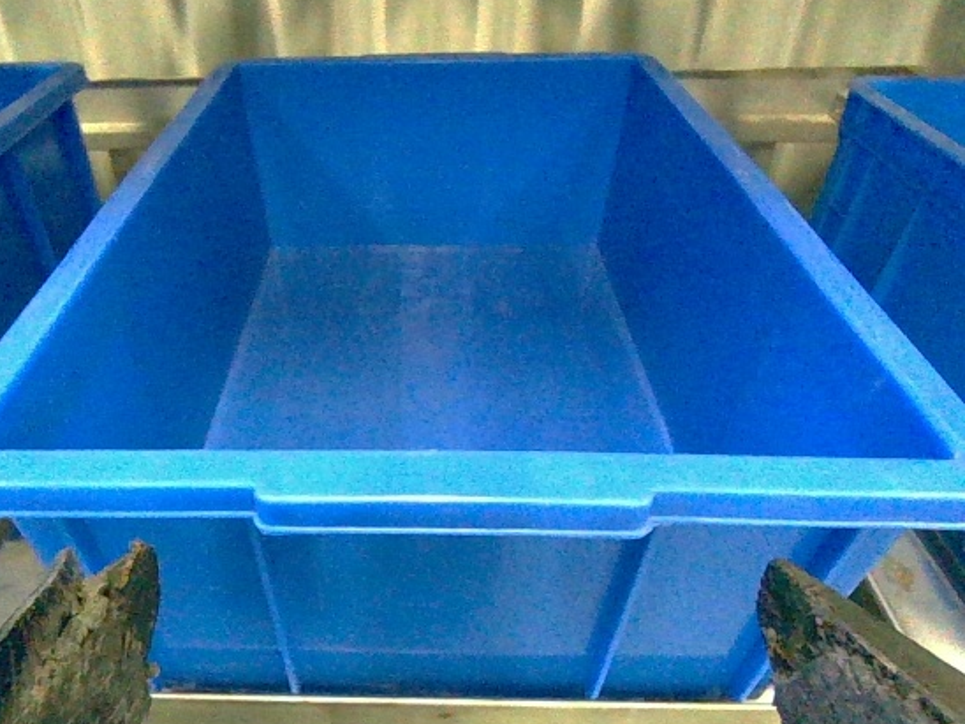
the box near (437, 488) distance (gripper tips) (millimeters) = 101
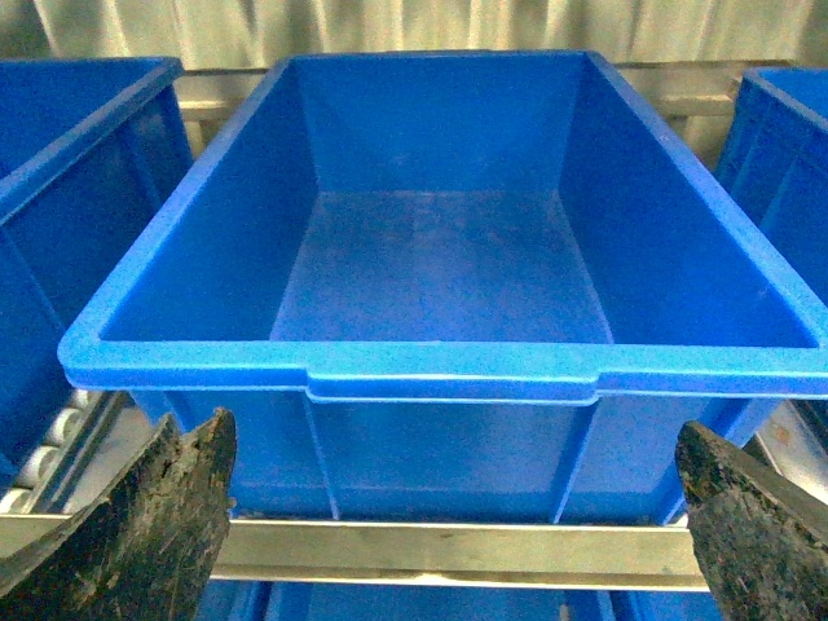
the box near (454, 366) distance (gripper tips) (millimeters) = 108
